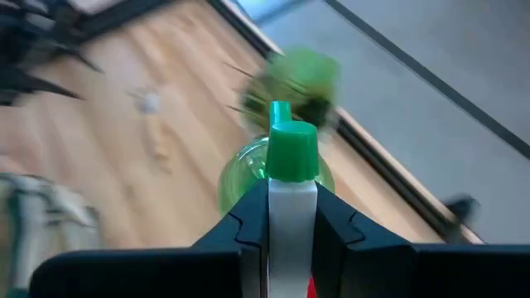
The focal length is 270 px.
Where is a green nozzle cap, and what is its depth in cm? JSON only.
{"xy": [291, 165], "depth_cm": 8.2}
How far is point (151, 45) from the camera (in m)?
0.579
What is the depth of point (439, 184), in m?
1.303
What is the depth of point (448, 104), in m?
1.493
